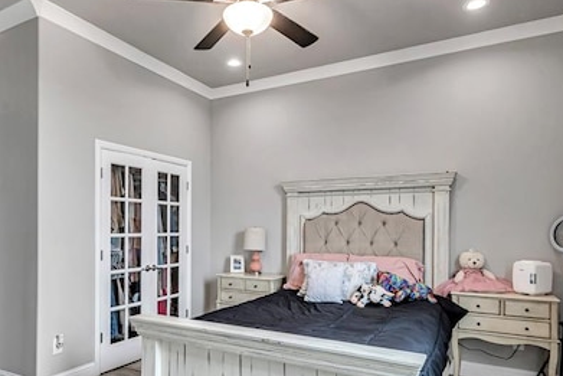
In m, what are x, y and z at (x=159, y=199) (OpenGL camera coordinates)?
(-1.27, -0.13, -4.28)

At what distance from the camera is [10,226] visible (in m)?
3.18

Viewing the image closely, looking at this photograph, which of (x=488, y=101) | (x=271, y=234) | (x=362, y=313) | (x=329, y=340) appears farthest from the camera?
(x=271, y=234)

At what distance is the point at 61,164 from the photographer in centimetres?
325

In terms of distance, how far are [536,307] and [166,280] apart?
3.29 meters

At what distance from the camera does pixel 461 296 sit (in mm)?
3393

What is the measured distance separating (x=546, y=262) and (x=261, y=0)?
2868mm

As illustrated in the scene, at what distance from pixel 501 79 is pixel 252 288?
2918mm

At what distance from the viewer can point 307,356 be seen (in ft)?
6.46

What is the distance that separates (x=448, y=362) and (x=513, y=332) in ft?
1.71

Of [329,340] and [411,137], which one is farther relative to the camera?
[411,137]

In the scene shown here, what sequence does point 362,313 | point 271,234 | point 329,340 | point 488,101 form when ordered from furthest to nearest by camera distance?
point 271,234 → point 488,101 → point 362,313 → point 329,340

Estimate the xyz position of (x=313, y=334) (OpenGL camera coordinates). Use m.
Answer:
(0.17, -0.83, -2.35)

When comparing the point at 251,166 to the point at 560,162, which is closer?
the point at 560,162

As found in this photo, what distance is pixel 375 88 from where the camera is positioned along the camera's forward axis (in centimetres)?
428

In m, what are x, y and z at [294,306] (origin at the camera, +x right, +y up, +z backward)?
(0.09, -0.93, -3.26)

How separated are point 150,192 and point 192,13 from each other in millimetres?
1717

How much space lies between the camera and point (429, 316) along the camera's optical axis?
2956 mm

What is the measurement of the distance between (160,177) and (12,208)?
145 cm

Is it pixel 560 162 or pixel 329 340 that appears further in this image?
pixel 560 162

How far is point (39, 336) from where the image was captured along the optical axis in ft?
9.71

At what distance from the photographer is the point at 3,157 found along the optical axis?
3267 mm

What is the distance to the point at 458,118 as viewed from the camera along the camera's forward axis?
12.9 ft
